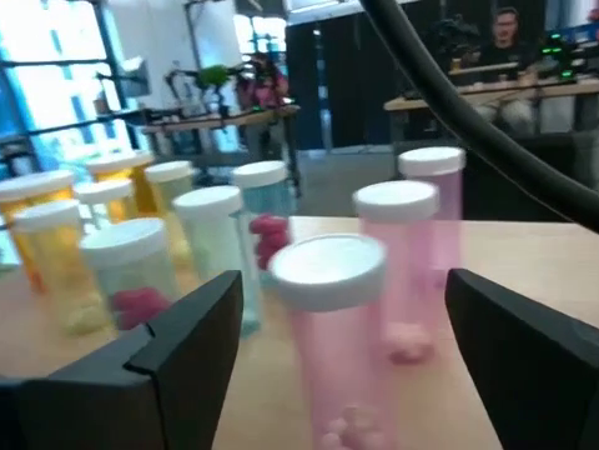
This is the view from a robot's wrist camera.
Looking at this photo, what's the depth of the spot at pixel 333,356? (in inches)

about 4.3 in

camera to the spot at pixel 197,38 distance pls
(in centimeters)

about 343.6 cm

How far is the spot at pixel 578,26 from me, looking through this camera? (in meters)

about 2.908 m

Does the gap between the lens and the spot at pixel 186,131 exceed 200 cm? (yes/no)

yes

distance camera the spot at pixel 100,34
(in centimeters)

about 343.3 cm

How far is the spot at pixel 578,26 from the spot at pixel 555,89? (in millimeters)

about 1087 mm

